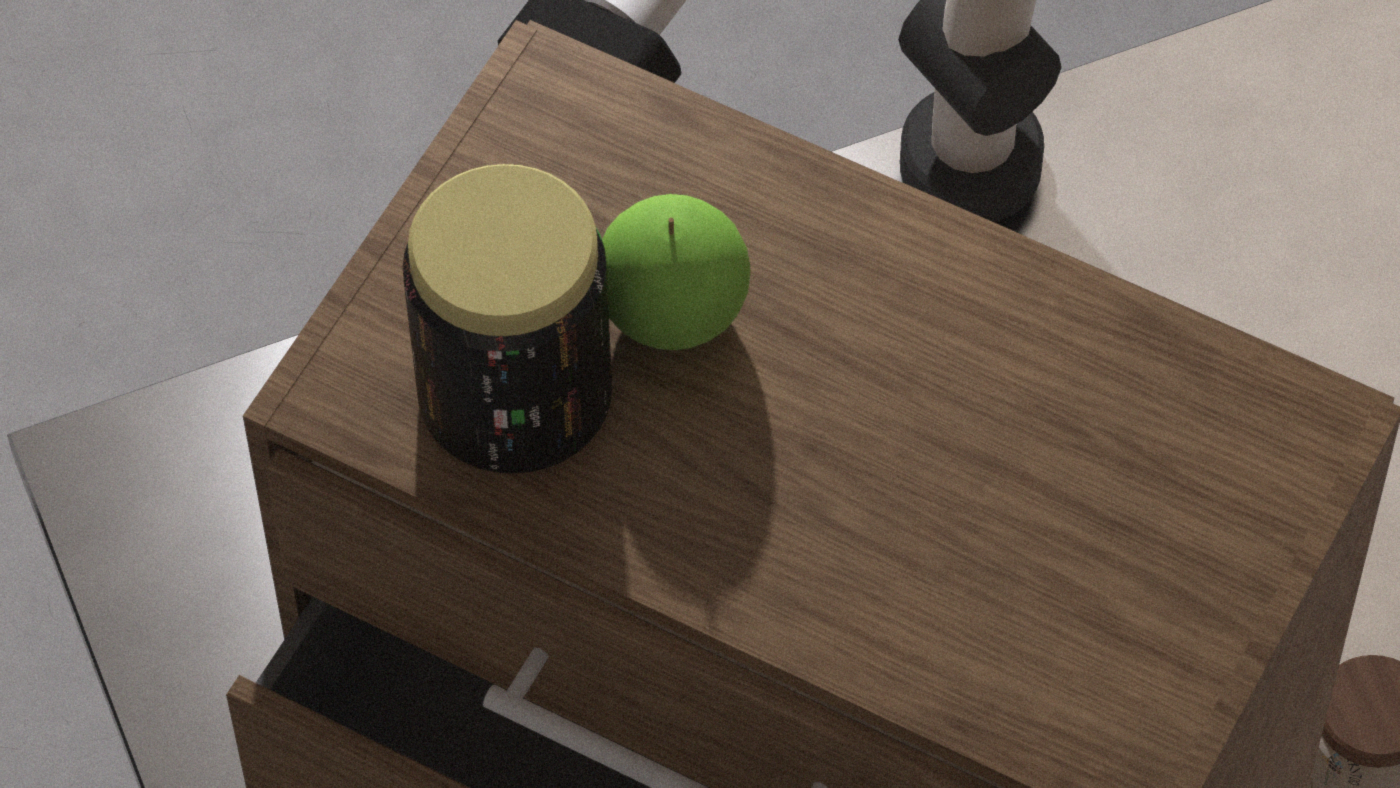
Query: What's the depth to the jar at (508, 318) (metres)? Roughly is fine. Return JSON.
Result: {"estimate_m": 1.9}
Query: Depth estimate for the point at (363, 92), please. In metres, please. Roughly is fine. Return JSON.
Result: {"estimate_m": 3.9}
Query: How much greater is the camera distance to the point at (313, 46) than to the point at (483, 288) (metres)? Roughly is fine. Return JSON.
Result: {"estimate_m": 2.0}
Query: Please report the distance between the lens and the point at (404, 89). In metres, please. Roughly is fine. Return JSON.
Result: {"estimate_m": 3.9}
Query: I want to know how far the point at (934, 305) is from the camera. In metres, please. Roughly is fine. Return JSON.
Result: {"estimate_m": 2.0}
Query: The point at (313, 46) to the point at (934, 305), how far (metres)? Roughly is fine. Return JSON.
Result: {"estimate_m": 1.9}
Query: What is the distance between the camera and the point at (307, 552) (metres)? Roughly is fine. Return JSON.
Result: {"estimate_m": 2.0}
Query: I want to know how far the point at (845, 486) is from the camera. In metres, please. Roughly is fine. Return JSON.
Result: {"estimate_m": 2.0}
